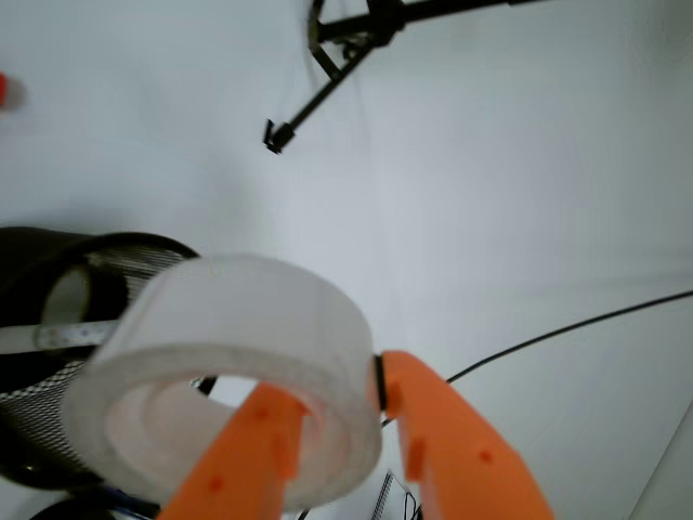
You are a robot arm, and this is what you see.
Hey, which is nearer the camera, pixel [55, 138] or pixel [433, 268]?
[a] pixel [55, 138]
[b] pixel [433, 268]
[a]
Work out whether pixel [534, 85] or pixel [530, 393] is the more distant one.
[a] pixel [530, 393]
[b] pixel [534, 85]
[a]
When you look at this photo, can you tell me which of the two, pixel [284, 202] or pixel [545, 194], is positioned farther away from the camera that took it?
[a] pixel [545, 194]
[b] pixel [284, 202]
[a]
